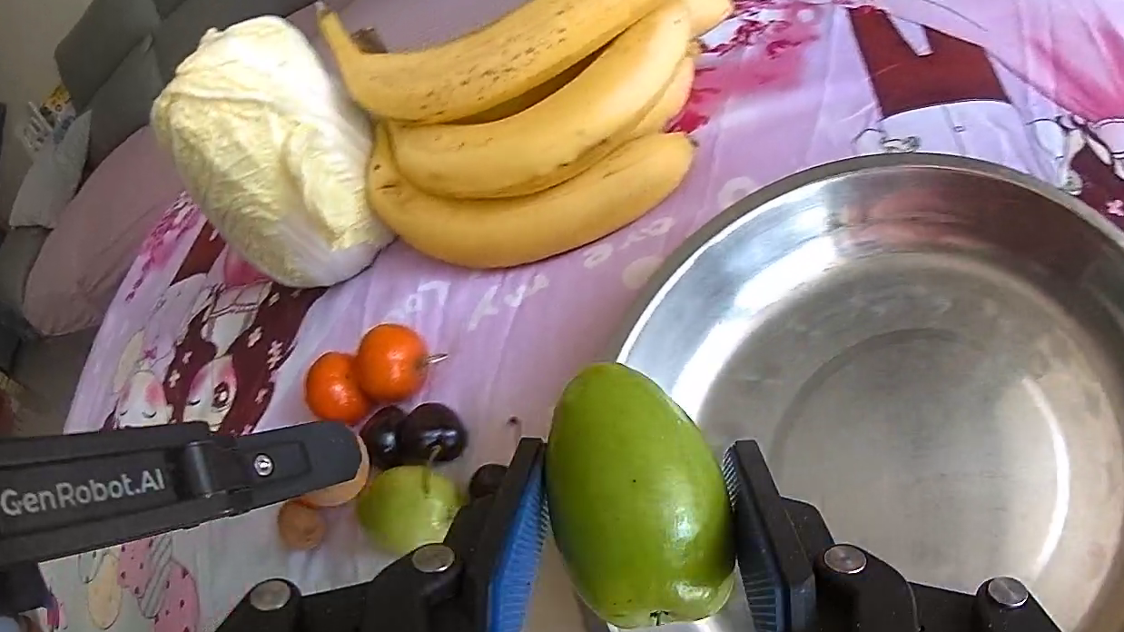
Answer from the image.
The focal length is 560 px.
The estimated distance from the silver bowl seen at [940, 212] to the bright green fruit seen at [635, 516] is 0.18 meters.
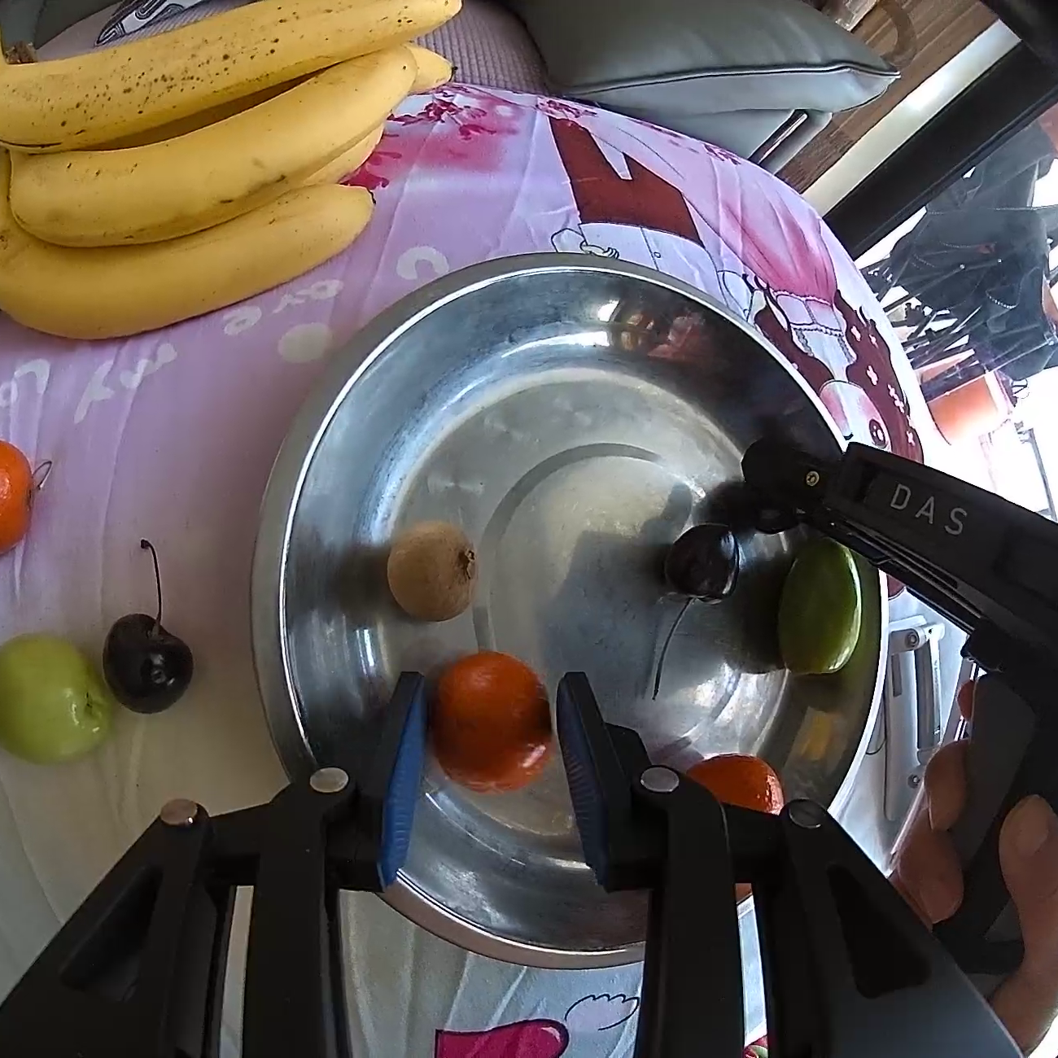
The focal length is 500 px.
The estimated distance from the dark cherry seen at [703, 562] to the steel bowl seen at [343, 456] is 0.12 meters.
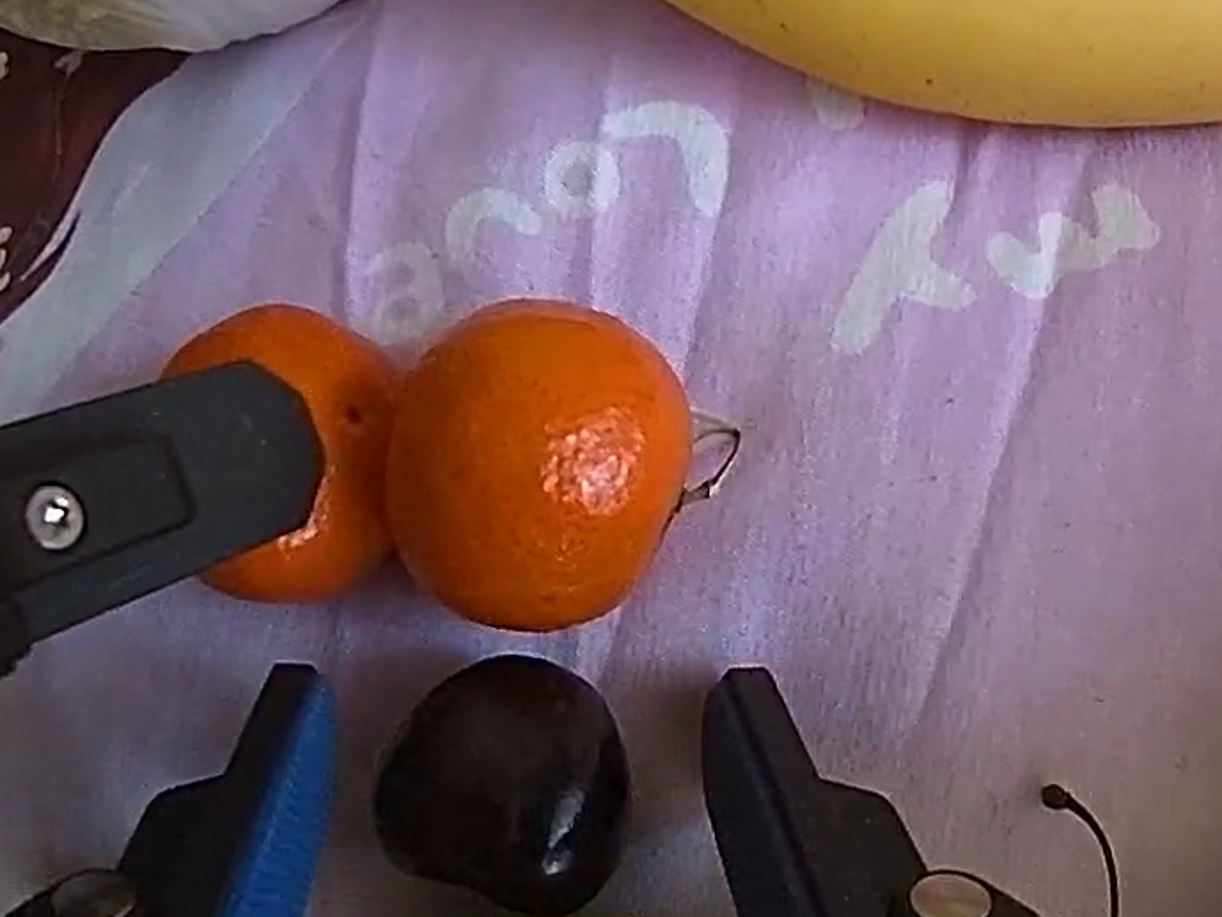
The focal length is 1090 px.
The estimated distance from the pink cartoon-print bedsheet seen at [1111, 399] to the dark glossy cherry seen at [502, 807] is 0.08 meters.
